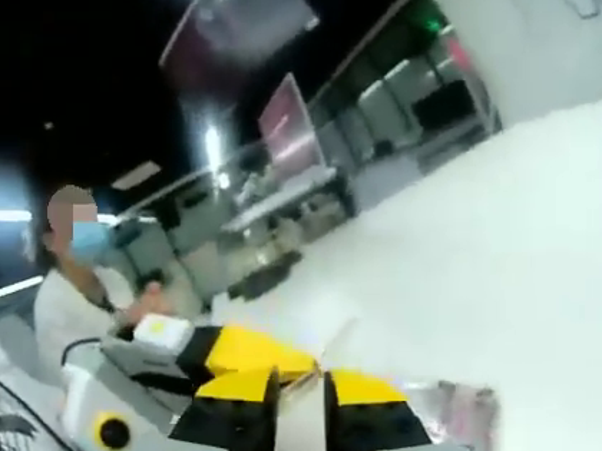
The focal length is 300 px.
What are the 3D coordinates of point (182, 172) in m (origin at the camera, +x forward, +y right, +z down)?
(4.115, -1.705, -0.774)

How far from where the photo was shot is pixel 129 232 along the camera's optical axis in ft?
12.675

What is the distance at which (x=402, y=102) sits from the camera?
374.1 centimetres

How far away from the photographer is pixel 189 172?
4144 millimetres

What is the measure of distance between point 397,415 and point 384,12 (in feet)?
14.214

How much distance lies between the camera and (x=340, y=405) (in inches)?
3.18

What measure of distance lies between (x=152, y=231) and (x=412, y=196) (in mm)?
4050

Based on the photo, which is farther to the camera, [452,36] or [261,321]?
[452,36]

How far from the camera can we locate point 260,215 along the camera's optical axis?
0.682 meters

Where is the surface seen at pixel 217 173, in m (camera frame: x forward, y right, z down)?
(4.256, -1.214, -0.754)

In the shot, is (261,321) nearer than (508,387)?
No

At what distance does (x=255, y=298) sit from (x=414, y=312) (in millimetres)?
323

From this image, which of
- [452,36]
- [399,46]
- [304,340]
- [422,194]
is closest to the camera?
[304,340]

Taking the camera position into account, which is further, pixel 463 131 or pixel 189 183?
pixel 189 183

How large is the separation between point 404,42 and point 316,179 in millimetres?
3654

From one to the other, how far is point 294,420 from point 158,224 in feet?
14.184

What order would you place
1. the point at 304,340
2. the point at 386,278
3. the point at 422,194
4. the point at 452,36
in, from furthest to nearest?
the point at 452,36
the point at 422,194
the point at 386,278
the point at 304,340

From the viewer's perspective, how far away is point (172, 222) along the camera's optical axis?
13.313 ft

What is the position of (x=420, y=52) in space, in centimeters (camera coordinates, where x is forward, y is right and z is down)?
(313.6, 151.0, -216.5)

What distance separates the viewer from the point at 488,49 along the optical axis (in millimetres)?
2083

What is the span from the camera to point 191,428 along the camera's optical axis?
0.223 feet

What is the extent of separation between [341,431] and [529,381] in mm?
124

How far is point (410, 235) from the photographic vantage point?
441 mm
